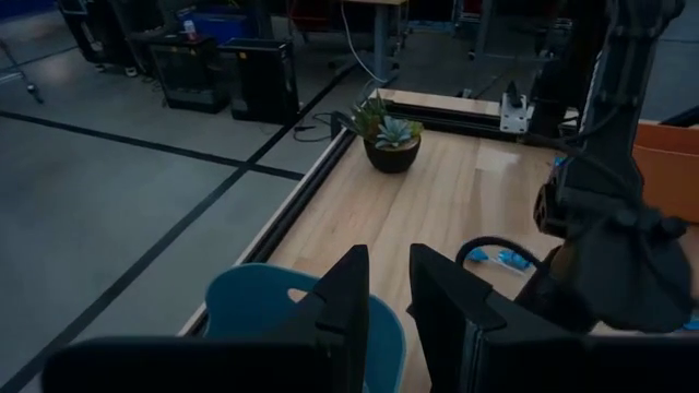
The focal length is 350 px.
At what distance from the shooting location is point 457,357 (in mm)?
68

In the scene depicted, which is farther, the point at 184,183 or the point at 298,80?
the point at 298,80

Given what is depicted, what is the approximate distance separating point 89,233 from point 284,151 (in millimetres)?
1118

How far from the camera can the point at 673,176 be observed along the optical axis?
473 mm

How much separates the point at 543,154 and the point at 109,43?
3789 mm

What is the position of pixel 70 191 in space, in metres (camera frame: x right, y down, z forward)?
(-1.590, -0.045, 1.976)

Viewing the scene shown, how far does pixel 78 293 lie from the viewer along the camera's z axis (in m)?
1.443

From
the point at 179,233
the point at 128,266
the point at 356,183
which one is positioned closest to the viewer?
the point at 356,183

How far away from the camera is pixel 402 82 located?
2969mm

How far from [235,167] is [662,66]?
3.577m

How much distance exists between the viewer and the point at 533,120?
700 millimetres

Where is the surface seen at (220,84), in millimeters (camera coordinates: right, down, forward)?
(-984, -860, 2633)

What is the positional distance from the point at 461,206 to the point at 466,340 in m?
0.529

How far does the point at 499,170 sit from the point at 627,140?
1.125ft

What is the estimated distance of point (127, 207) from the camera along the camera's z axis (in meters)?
1.853

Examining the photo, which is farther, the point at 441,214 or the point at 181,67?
the point at 181,67

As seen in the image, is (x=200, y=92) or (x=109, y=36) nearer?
(x=200, y=92)

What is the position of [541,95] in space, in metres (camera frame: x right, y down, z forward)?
(0.346, -0.190, 0.641)

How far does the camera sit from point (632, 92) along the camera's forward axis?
0.299 metres

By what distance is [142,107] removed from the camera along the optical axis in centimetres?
280.4

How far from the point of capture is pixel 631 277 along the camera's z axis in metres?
0.209

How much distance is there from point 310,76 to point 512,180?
112.51 inches

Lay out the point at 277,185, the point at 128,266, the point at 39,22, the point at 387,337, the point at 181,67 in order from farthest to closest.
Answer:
the point at 39,22, the point at 181,67, the point at 277,185, the point at 128,266, the point at 387,337
